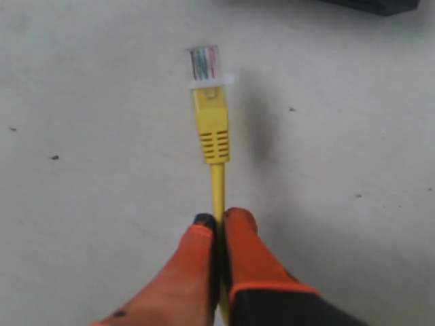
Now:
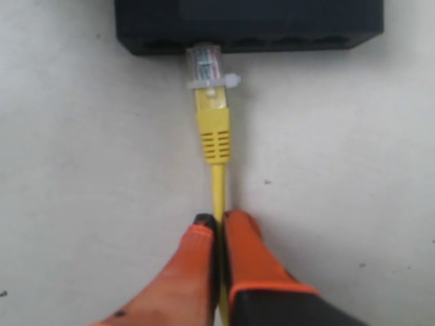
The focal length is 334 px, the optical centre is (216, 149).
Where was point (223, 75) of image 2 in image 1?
moved
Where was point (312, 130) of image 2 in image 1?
[345, 67]
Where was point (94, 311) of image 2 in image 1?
[127, 186]
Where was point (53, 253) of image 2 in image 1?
[99, 133]
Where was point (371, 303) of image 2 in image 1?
[357, 228]
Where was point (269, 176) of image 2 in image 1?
[294, 103]
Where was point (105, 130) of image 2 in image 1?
[156, 33]
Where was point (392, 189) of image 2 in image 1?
[404, 136]
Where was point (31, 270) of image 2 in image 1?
[80, 144]
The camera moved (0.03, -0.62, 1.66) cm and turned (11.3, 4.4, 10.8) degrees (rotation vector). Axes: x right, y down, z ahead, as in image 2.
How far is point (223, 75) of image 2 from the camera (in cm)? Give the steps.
Same point in image 1: it moved, so can't triangulate
Depth: about 10.9 cm
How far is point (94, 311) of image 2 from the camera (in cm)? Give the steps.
Same point in image 1: (127, 186)
Lens distortion: small
Corrected for the turn = (127, 186) rotated by (-11.3, -4.4, -10.8) degrees = (110, 277)
Disparity in y = 277 - 311 = -34 px
Pixels from centre = 277 - 149 = 128 px
Depth = (focal length * move down - pixels from centre * move ahead) / disparity = (334 * (-0.62) - 128 * 1.66) / (-34) = (-207.08 - 212.48) / (-34) = -419.56 / (-34) = 12.3 cm
